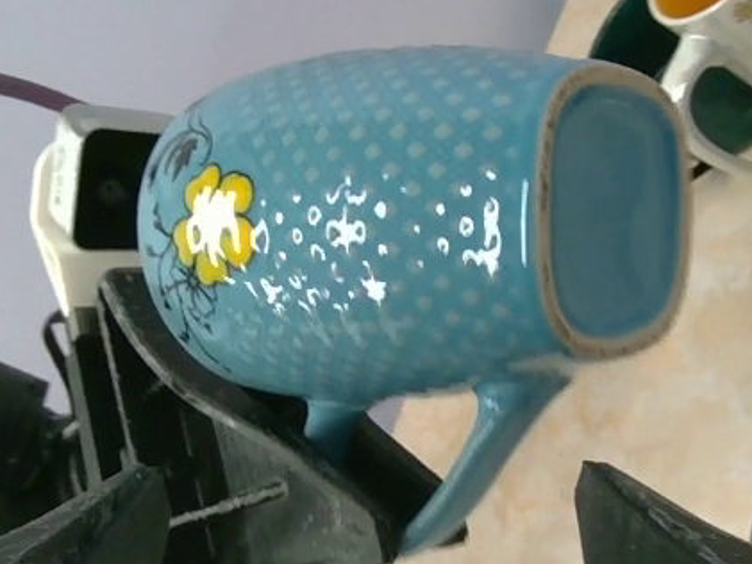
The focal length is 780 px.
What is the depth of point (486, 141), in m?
0.123
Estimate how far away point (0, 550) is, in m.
0.099
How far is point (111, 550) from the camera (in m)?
0.119
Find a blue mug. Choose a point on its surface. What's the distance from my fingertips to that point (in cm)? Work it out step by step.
Where the fingertips would meet: at (370, 479), depth ≈ 14.9 cm
Blue mug: at (415, 206), depth ≈ 12.9 cm
Forward = object depth - fingertip depth = 12.9 - 14.9 = -2.0 cm
Right of the fingertips ≈ 0.8 cm
Down from the fingertips ≈ -4.8 cm
Distance = √(forward² + right² + down²) = √((-2.0)² + 0.8² + (-4.8)²) = 5.3 cm
